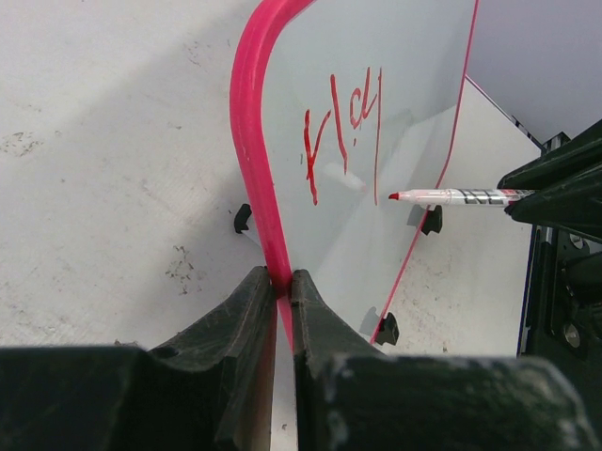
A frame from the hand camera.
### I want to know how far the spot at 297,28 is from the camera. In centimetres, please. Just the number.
10.4

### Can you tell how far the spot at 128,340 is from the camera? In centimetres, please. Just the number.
26.5

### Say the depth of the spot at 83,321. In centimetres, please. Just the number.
25.6

